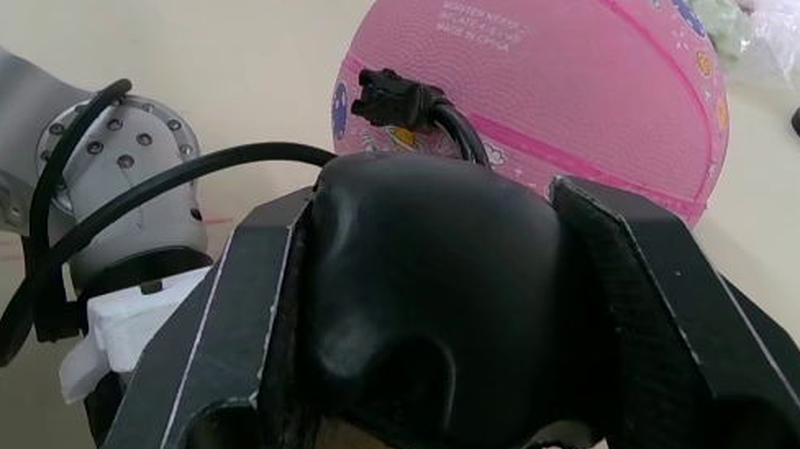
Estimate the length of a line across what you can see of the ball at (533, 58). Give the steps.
True size ≈ 15.7 cm
Edge pixels: (361, 23), (725, 98)
Size in the image = √((725 - 361)² + (98 - 23)²) = 372 px
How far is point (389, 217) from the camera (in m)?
0.073
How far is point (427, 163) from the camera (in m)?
0.084
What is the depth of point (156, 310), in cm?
17.6
